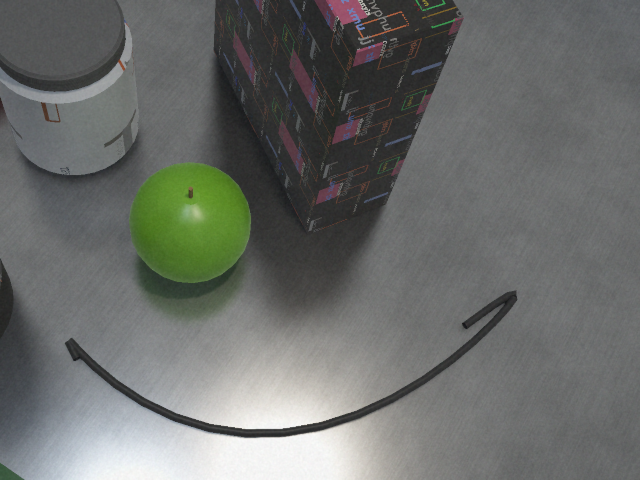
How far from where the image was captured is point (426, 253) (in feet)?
2.040

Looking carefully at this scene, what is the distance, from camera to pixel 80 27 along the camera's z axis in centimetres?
53.0

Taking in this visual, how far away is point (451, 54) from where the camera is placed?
0.696 meters

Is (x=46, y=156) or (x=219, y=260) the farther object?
(x=46, y=156)

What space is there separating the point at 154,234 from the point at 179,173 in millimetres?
40

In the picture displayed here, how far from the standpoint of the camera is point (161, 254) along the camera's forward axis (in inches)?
21.36

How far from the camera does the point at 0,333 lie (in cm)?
55.7

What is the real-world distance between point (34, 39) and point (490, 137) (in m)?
0.323

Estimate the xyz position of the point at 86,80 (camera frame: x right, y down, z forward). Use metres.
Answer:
(-0.133, -0.091, 0.525)

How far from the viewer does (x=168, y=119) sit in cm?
64.0

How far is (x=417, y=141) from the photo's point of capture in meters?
0.659

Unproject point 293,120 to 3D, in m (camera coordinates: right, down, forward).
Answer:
(-0.016, -0.072, 0.557)

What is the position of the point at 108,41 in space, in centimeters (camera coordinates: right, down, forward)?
(-12.1, -11.4, 52.9)

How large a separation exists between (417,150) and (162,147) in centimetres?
17.9

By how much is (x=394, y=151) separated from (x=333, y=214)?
0.069 m

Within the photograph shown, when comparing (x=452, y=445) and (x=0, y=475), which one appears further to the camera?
(x=452, y=445)

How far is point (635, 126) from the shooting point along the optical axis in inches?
27.13

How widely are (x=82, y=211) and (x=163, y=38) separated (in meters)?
0.149

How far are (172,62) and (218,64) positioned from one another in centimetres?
3.3

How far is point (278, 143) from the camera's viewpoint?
0.603m
